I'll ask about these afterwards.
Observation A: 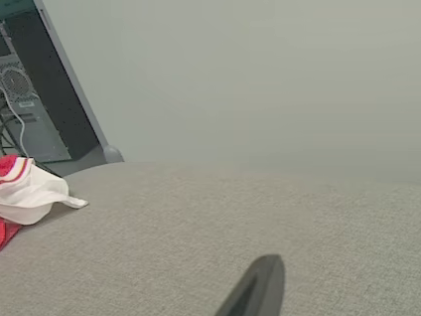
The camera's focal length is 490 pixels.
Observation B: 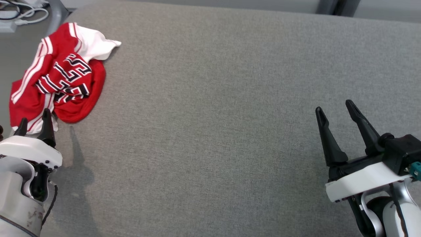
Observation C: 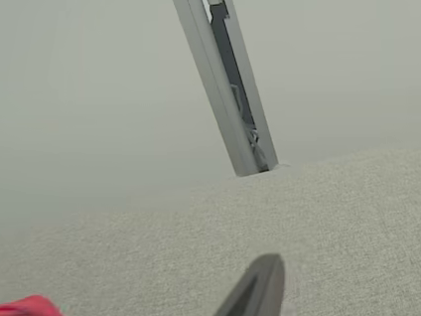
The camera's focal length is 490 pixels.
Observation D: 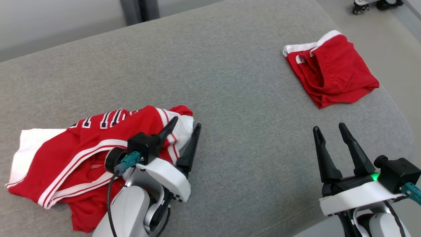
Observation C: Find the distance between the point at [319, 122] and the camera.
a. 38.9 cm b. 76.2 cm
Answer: b
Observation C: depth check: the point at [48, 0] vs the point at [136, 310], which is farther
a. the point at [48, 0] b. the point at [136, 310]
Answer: a
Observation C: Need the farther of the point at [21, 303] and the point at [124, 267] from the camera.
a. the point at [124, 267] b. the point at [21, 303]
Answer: a
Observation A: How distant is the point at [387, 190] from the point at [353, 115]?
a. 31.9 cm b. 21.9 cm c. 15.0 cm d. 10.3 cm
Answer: a
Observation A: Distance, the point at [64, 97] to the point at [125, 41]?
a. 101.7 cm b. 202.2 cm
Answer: a
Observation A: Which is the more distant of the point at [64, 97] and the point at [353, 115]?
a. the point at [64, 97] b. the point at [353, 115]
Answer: a
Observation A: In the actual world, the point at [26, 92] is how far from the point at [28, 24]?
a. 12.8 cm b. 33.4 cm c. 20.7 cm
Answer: c
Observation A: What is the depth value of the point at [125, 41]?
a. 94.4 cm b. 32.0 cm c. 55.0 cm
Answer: a
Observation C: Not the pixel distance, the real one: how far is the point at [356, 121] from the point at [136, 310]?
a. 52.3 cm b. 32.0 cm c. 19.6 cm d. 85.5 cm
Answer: a
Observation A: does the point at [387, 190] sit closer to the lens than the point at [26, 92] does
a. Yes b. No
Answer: a
